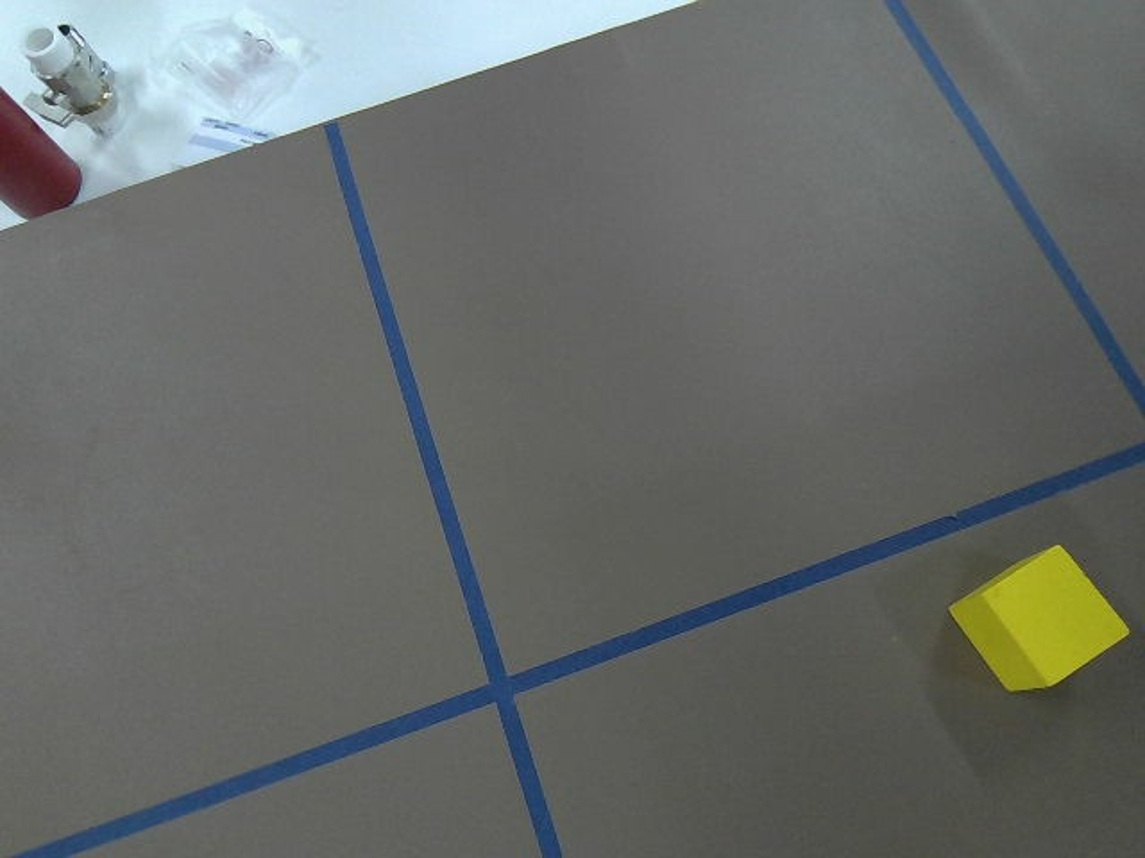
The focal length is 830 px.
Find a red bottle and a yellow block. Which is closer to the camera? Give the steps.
Red bottle: at (36, 145), depth ≈ 60.9 cm
Yellow block: at (1038, 617), depth ≈ 39.8 cm
Comparison: 39.8 < 60.9
Answer: yellow block
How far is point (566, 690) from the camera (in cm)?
44.8
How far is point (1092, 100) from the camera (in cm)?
54.6
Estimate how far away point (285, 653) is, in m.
0.463
